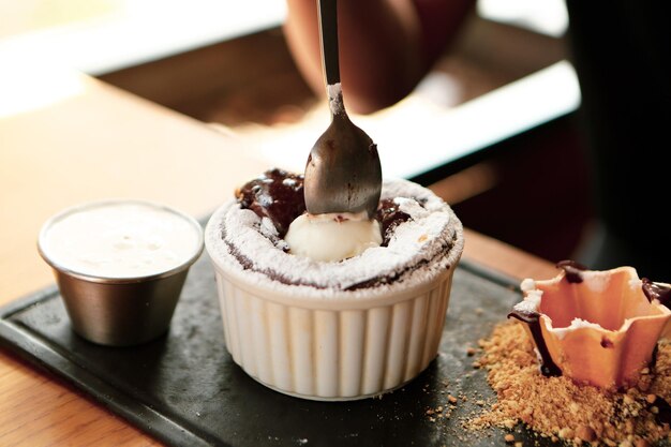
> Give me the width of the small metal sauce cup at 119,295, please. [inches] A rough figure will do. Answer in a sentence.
A gripper closing on the small metal sauce cup at 119,295 needs an opening of about 2 inches.
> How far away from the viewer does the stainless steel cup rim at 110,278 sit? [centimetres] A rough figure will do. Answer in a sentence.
The stainless steel cup rim at 110,278 has a depth from the camera of 48 centimetres.
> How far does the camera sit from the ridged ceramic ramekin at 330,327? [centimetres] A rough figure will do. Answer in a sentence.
The ridged ceramic ramekin at 330,327 sits 46 centimetres from the camera.
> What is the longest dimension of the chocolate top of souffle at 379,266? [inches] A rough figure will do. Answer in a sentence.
The maximum extent of the chocolate top of souffle at 379,266 is roughly 4 inches.
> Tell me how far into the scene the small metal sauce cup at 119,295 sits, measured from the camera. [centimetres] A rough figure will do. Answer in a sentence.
The distance between the lens and the small metal sauce cup at 119,295 is 49 centimetres.
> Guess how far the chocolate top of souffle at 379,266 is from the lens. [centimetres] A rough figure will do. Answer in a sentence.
The distance from the camera to the chocolate top of souffle at 379,266 is 46 centimetres.
